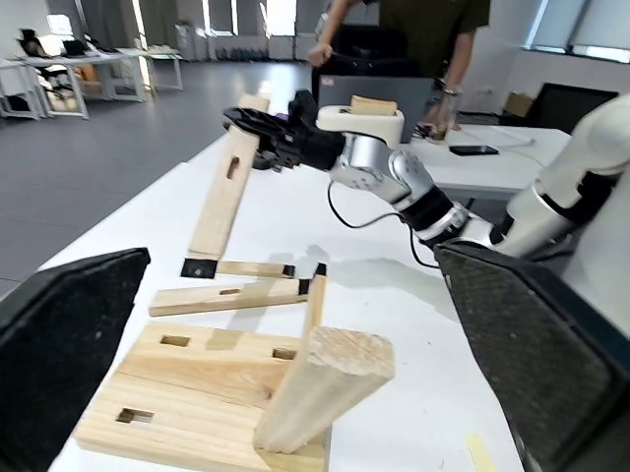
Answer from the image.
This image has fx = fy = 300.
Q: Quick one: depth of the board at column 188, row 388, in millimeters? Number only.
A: 322
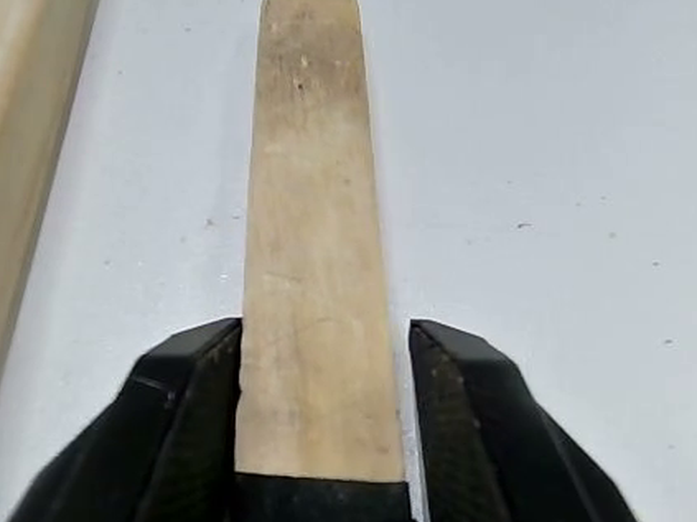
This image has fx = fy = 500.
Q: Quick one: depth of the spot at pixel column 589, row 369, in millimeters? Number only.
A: 99
